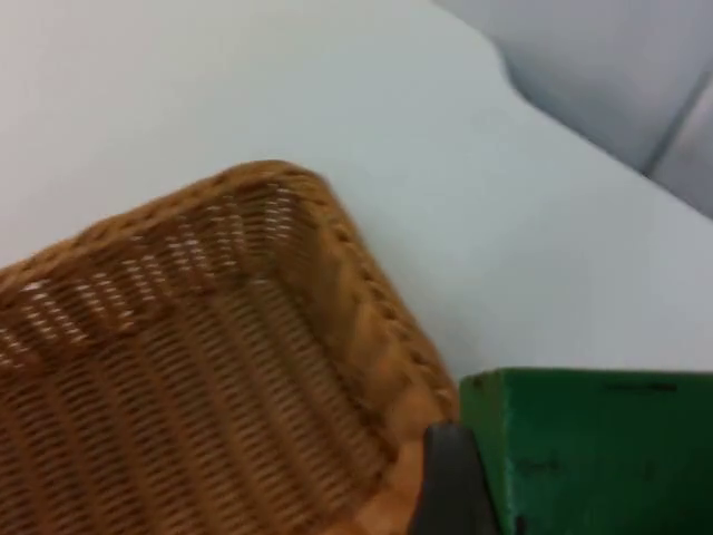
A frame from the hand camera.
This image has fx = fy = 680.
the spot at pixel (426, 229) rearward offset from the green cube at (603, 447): 32 cm
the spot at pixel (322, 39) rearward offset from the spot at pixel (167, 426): 12 cm
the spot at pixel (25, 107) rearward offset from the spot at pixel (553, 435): 35 cm
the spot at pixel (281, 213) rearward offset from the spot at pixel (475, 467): 25 cm
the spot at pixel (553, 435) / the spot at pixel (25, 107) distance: 45 cm
